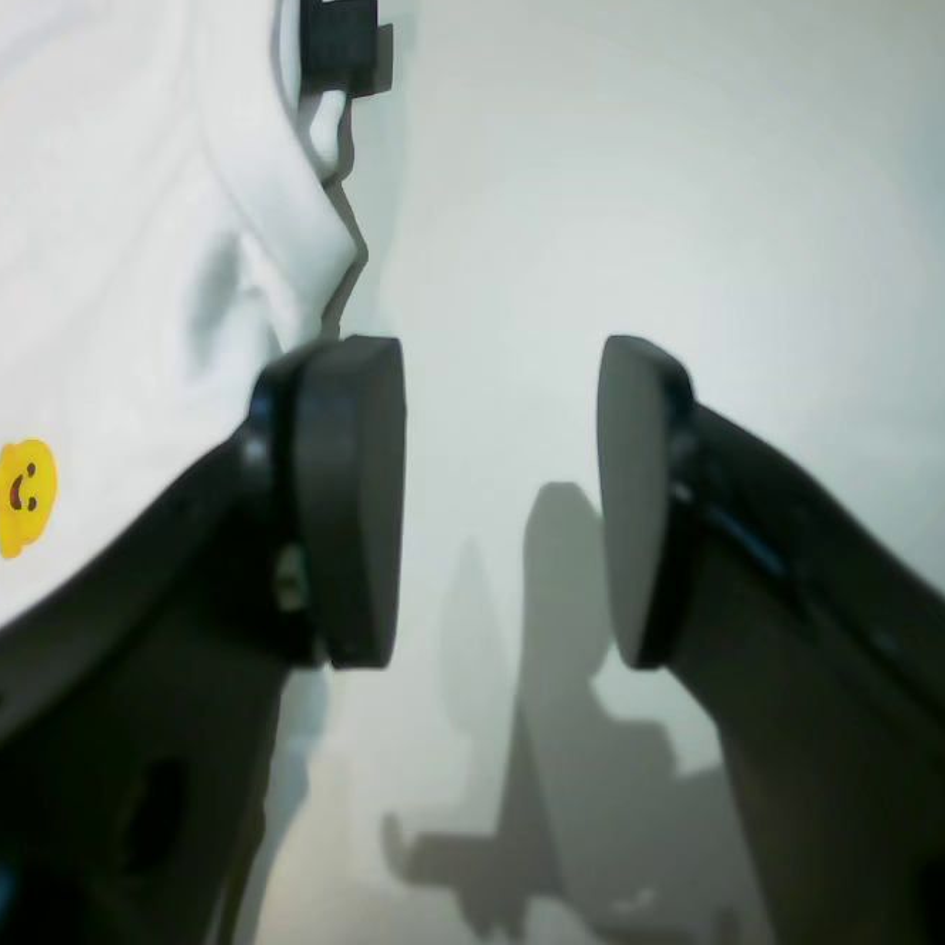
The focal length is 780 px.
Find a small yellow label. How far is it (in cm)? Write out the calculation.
Pixel: (23, 480)
Edges: (24, 441), (24, 545)
Span in the image = 545 - 441 = 104 px
Physical span: about 3.0 cm
Depth = focal length * physical span / span in the image = 780 * 3.0 / 104 = 22.5 cm
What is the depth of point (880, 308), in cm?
17.4
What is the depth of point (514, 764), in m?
0.187
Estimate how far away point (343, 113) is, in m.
0.212
